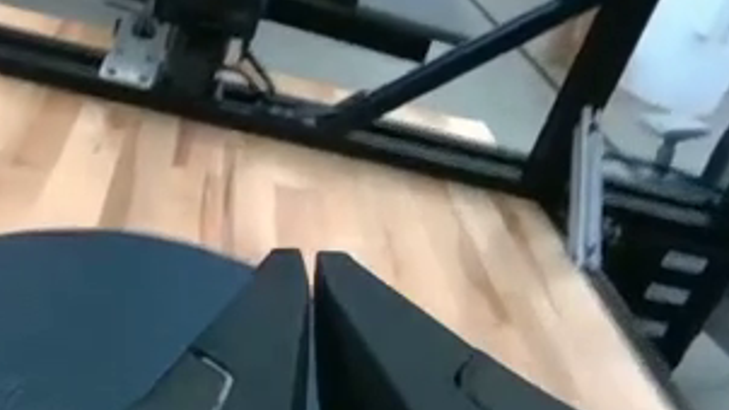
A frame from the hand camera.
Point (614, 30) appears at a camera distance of 29 inches.
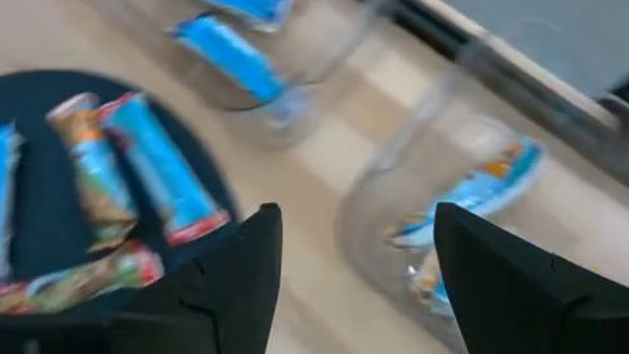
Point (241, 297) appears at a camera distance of 3 inches.
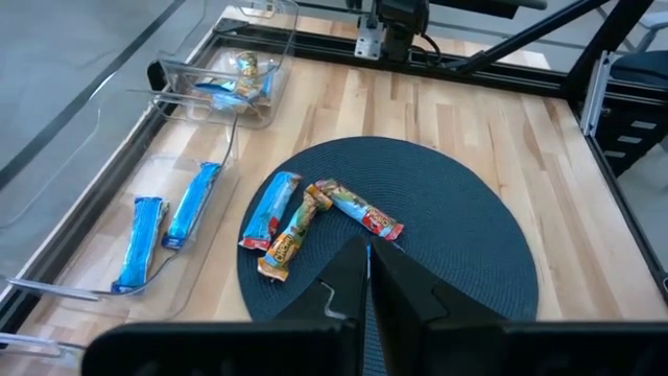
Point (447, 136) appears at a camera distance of 23 inches.
